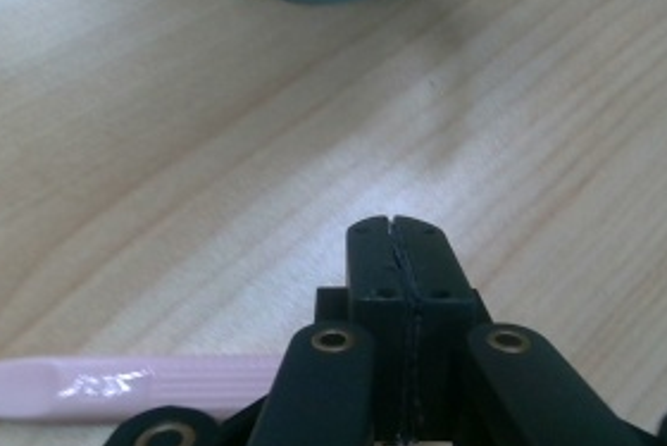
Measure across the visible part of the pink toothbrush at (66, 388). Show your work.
Physical size ≈ 1.3 cm
Endpoints: (66, 358), (66, 420)
Size in the image = 420 - 358 = 62 px
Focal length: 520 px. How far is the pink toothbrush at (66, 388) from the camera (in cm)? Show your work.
Distance = focal length · physical size / size in the image = 520 · 1.3 / 62 = 10.9 cm
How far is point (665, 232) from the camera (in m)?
0.13
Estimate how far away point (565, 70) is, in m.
0.15
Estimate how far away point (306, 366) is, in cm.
7.1
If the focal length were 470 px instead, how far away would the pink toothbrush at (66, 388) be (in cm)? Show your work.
Distance = focal length · physical size / size in the image = 470 · 1.3 / 62 = 9.9 cm
